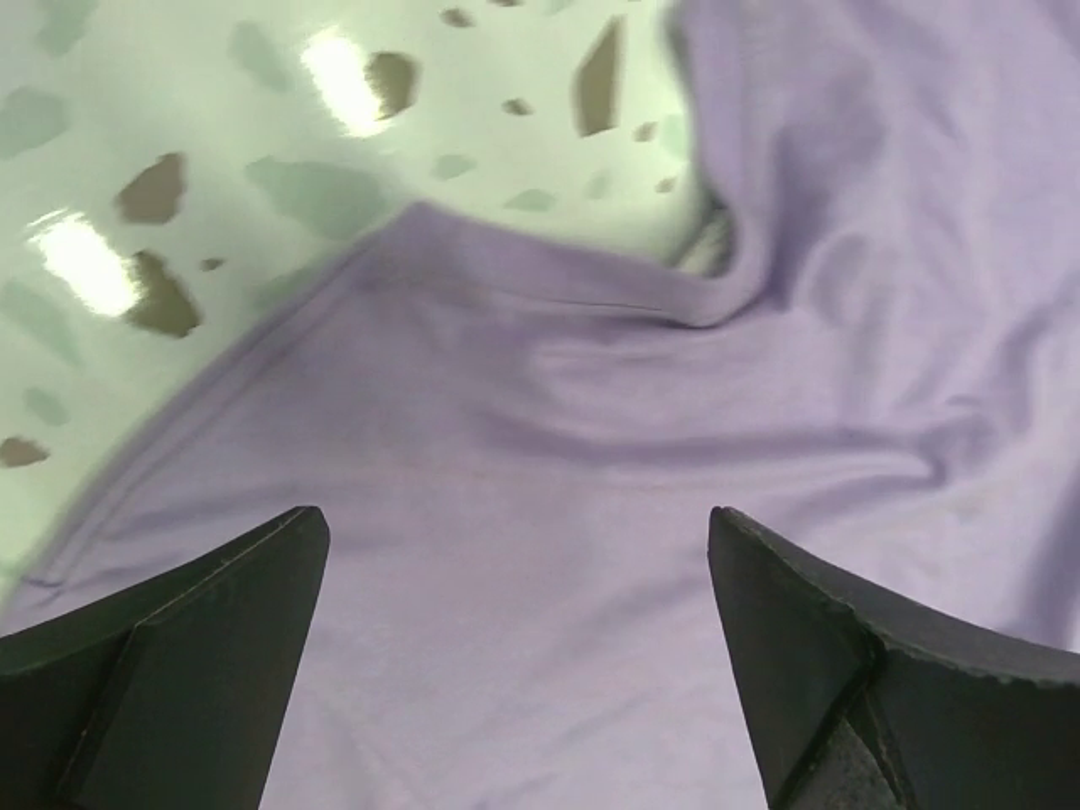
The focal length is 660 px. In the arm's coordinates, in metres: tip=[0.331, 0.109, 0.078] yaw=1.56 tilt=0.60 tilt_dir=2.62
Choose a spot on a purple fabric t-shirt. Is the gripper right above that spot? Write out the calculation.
Purple fabric t-shirt: at (515, 417)
Where the gripper would land: (452, 421)
Error right in the image ≈ 0.021 m
Error up in the image ≈ -0.001 m
Image right, in the arm's axes = (cos(yaw), sin(yaw)) = (cos(1.56), sin(1.56)) = (0.011, 1.000)
Image up, in the arm's axes = (-sin(yaw), cos(yaw)) = (-1.000, 0.011)
Move = error right * image right + error up * image up = 0.021 * (0.011, 1.000) + (-0.001) * (-1.000, 0.011) = (0.001, 0.021) m
Goal = tip + move = (0.331, 0.109) + (0.001, 0.021) = (0.332, 0.130) m
Distance to move = sqrt(0.001^2 + 0.021^2) = 0.021 m
Lined up (within 0.02 m)? 0.021 >= 0.02, so no
